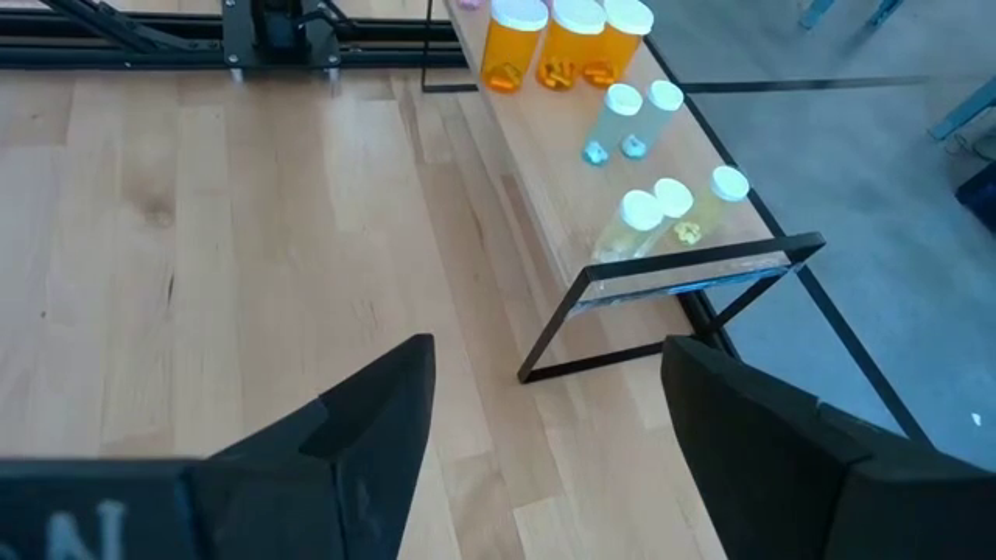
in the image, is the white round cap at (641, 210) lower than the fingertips no
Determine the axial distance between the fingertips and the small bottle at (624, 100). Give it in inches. 11.7
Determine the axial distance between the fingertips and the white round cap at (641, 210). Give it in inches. 8.3
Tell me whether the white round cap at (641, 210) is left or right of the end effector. right
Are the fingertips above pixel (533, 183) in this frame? no
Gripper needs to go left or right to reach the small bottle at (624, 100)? right
